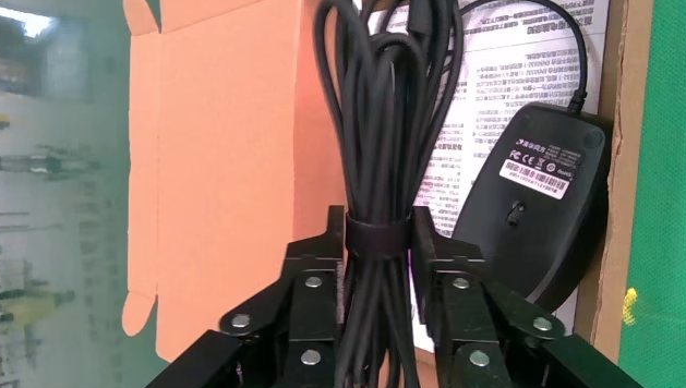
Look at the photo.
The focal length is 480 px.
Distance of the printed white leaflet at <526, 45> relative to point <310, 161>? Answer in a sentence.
The direct distance between point <310, 161> and the printed white leaflet at <526, 45> works out to 14.1 cm.

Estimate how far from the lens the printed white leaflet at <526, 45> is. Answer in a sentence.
By my estimate, the printed white leaflet at <526, 45> is 22.9 cm from the camera.

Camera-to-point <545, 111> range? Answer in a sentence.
From the viewpoint of this photo, point <545, 111> is 20.7 cm away.

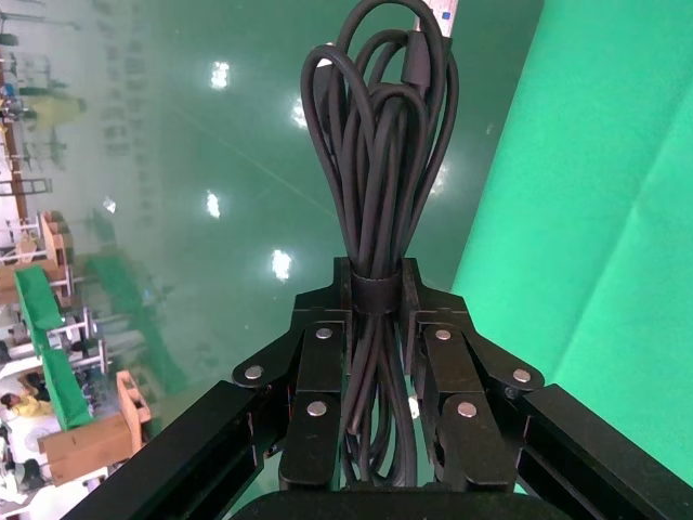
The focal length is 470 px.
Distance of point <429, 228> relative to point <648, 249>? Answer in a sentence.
The direct distance between point <648, 249> and point <429, 228> works out to 19.2 cm.

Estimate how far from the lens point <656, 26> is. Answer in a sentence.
By my estimate, point <656, 26> is 29.4 cm from the camera.

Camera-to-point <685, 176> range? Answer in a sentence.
From the viewpoint of this photo, point <685, 176> is 29.7 cm away.

